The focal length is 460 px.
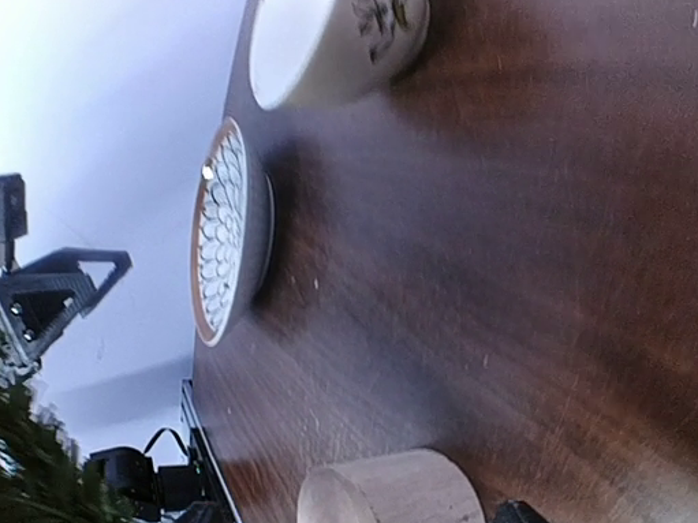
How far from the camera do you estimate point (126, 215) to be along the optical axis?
60.6 cm

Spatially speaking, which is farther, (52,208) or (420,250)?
(52,208)

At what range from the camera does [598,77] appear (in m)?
0.130

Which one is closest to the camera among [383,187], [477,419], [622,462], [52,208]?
[622,462]

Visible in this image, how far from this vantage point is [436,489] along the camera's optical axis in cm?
15.9

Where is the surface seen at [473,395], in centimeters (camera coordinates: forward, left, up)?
(17.2, -4.9, -5.2)

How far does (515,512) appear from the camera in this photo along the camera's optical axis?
0.085 m

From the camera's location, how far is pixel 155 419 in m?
0.686

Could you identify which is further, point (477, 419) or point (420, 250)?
point (420, 250)

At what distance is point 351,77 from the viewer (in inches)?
7.73

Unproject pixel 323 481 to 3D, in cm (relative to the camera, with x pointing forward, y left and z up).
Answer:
(17.5, 1.1, -9.0)

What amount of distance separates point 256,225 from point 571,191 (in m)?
0.246

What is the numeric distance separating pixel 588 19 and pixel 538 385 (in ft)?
0.423

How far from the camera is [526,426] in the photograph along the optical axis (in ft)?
0.483

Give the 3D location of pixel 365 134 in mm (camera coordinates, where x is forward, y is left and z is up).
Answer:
(259, -9, 73)

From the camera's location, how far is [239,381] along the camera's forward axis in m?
0.439

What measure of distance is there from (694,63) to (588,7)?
0.048m

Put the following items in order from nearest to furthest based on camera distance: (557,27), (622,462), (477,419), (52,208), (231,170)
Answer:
(622,462), (557,27), (477,419), (231,170), (52,208)

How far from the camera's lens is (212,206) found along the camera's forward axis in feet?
1.595

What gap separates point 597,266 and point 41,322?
0.340 metres

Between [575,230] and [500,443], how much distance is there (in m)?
0.082

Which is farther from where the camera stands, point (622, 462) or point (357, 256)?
point (357, 256)

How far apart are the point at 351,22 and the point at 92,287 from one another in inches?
9.97
